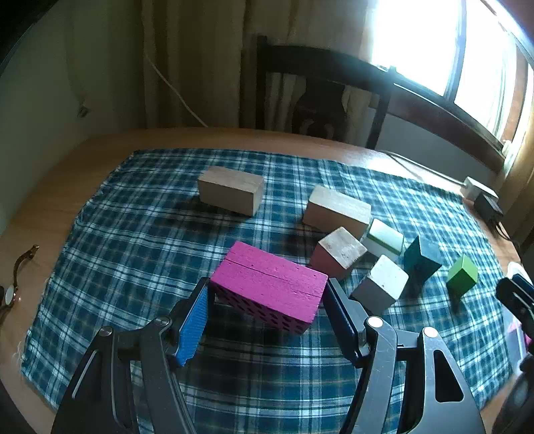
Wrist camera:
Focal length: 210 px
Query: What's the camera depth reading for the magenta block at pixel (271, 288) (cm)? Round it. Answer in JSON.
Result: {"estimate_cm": 10}
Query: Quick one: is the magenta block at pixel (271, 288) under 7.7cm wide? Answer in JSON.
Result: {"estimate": true}
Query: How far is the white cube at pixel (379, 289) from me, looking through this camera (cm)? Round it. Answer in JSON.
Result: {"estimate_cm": 12}
